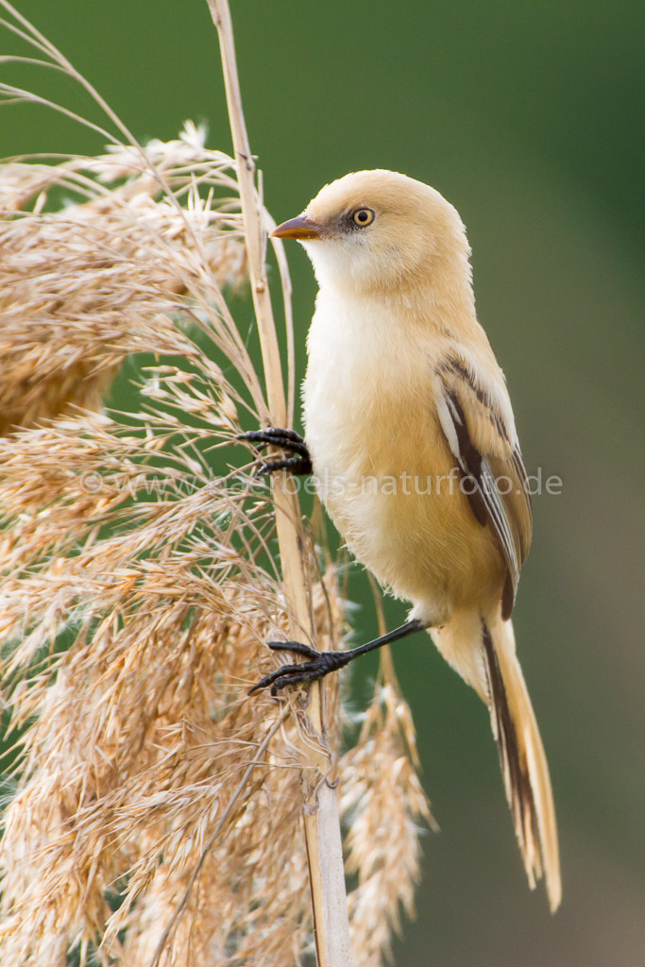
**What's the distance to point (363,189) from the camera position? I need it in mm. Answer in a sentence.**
From the lens, point (363,189) is about 237 mm away.

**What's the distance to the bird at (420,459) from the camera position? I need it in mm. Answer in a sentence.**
From the lens, the bird at (420,459) is about 234 mm away.

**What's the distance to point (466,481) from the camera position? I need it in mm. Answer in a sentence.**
From the lens, point (466,481) is about 245 mm away.

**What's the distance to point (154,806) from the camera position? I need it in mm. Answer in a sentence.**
From the lens, point (154,806) is about 187 mm away.

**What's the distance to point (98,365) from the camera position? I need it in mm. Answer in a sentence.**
From the lens, point (98,365) is about 208 mm away.

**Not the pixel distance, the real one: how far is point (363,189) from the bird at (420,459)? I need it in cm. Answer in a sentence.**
The direct distance between point (363,189) and the bird at (420,459) works out to 4.9 cm.

